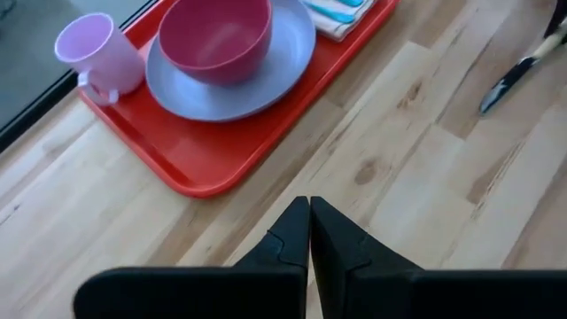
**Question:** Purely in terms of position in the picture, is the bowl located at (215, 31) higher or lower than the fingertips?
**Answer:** In the picture, the bowl located at (215, 31) appears higher than the fingertips.

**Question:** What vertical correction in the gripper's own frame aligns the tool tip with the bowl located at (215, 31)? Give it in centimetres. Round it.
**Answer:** Move 9 centimetres up.

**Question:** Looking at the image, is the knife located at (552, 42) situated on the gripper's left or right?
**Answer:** Right, judging by the image.

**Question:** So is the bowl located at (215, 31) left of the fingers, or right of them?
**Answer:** Should be left.

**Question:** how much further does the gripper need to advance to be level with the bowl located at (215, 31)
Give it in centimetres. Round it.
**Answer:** I'd say 36 centimetres.

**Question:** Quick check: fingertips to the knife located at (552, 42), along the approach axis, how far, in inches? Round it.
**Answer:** Looks like 11 inches.

